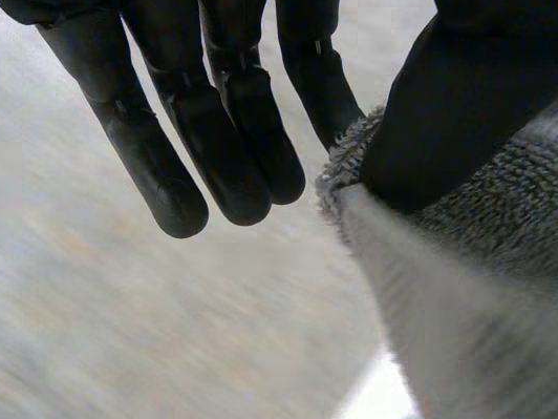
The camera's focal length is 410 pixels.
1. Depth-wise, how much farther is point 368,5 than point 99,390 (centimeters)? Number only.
11.7
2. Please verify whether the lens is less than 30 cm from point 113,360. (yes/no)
no
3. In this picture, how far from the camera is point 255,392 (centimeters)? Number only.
55.8
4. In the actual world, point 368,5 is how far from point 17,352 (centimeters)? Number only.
69.5
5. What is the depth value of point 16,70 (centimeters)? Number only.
55.8
